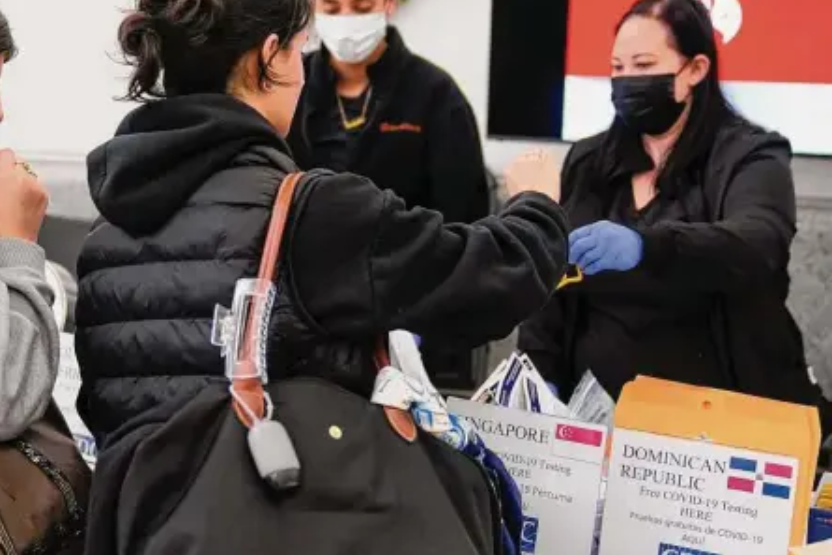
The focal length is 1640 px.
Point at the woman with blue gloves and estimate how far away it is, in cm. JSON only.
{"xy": [675, 230], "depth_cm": 286.7}
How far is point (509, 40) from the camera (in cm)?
456.3
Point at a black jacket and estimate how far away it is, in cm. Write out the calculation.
Position in the image: (328, 260)
Endpoints: (81, 260), (563, 264)
Span in pixels = sqrt((563 - 81)^2 + (264 - 260)^2) = 482 px
Real span ≈ 63.4 cm
Distance from the camera = focal length * real span / span in pixels = 1640 * 63.4 / 482 = 215.7 cm
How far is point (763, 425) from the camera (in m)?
2.37
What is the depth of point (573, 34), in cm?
446.7
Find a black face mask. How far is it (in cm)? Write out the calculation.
Position in the image: (645, 103)
Endpoints: (612, 86), (677, 118)
Span in pixels = sqrt((677 - 612)^2 + (118 - 86)^2) = 72 px
Real span ≈ 13.6 cm
Distance from the camera = focal length * real span / span in pixels = 1640 * 13.6 / 72 = 309.8 cm
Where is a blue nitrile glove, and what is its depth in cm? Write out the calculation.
Position in the image: (604, 247)
Endpoints: (571, 247), (642, 247)
Span in pixels = 642 - 571 = 71 px
Real span ≈ 12.2 cm
Distance from the camera = focal length * real span / span in pixels = 1640 * 12.2 / 71 = 281.8 cm
